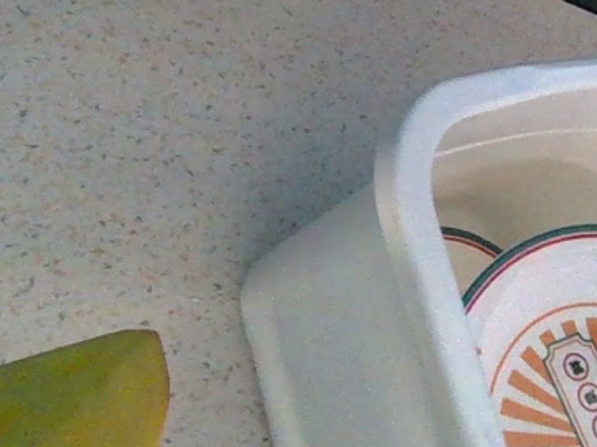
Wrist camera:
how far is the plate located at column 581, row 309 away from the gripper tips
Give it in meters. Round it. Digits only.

0.21

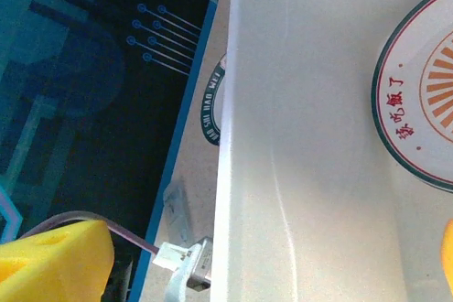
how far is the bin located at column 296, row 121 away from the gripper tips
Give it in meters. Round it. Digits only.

0.16

